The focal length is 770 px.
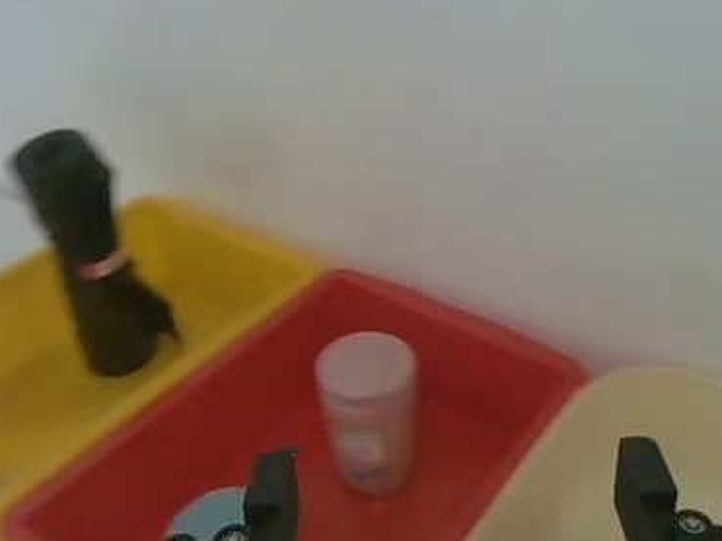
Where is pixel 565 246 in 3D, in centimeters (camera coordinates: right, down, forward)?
(10.8, -1.3, 39.9)

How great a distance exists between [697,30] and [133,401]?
0.316m

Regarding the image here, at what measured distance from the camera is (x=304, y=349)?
471mm

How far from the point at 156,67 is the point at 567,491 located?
37.9 centimetres

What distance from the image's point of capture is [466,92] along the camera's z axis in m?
0.389

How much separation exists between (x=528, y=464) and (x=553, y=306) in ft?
0.371

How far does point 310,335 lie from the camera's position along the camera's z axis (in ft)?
1.552

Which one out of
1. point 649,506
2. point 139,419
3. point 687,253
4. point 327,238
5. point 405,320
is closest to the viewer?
point 649,506

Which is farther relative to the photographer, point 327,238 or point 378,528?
point 327,238

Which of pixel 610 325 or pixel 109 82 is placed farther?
pixel 109 82

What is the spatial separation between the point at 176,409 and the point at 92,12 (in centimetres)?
29.9

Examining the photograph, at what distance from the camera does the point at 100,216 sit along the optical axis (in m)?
0.447

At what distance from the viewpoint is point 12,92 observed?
0.658m

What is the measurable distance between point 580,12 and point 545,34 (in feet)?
0.067

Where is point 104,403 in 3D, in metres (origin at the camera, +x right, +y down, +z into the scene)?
(-0.163, 0.085, 0.499)

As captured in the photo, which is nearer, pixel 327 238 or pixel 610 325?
pixel 610 325

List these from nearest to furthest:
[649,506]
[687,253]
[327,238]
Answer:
[649,506], [687,253], [327,238]

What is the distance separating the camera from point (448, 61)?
0.387m

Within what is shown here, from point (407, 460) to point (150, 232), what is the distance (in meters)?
0.272

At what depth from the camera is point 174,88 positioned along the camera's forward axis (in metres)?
0.533

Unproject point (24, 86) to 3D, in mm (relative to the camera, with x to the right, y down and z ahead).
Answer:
(-269, -147, 640)

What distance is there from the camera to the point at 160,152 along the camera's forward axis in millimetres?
578

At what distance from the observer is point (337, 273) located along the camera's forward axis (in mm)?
482
